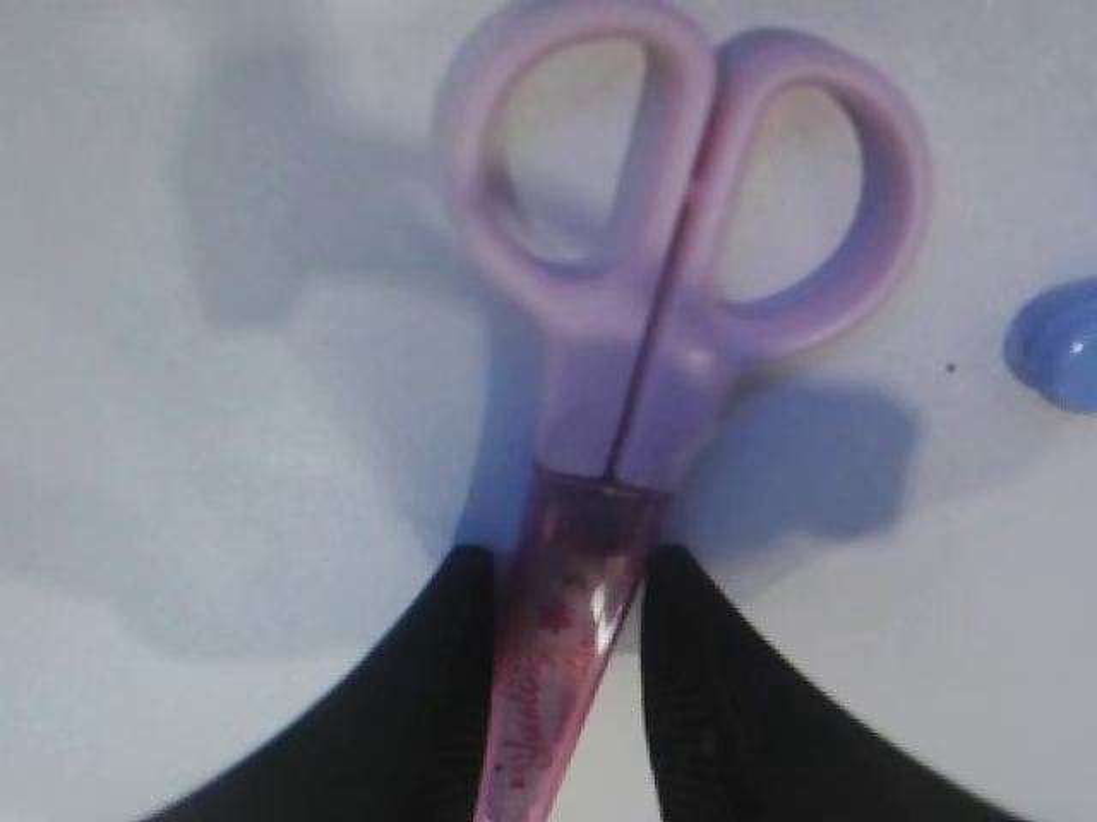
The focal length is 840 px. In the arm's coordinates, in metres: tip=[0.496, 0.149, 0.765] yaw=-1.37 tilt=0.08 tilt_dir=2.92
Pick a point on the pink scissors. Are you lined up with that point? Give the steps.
Pink scissors: at (643, 394)
Where the gripper would land: (568, 631)
Error right in the picture ≈ 0.009 m
Error up in the picture ≈ 0.037 m
Picture right, in the arm's axes = (cos(yaw), sin(yaw)) = (cos(-1.37), sin(-1.37)) = (0.199, -0.980)
Picture up, in the arm's axes = (-sin(yaw), cos(yaw)) = (0.980, 0.199)
Move = error right · picture right + error up · picture up = 0.009 · (0.199, -0.980) + 0.037 · (0.980, 0.199) = (0.038, -0.001) m
New position = tip + move = (0.496, 0.149) + (0.038, -0.001) = (0.534, 0.148) m
Distance to move = √(0.038² + (-0.001)²) = 0.038 m
Lined up (within 0.02 m)? 0.038 ≥ 0.02, so no
